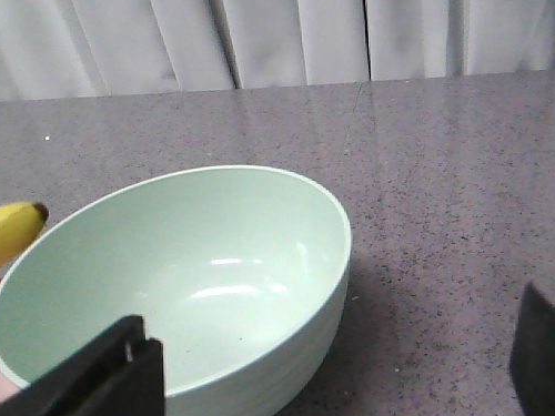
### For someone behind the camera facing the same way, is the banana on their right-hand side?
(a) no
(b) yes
(a) no

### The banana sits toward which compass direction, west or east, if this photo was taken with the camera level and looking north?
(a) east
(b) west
(b) west

